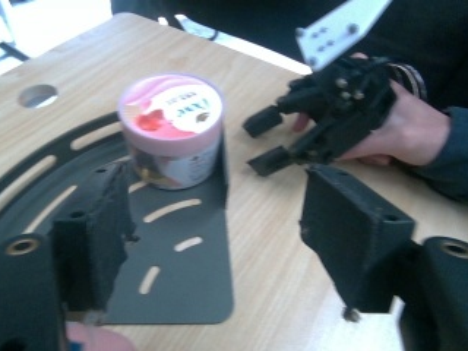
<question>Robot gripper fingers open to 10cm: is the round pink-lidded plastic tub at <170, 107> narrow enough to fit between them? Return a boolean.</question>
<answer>True</answer>
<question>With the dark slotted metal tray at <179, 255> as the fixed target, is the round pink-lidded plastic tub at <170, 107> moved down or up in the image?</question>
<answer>Down</answer>
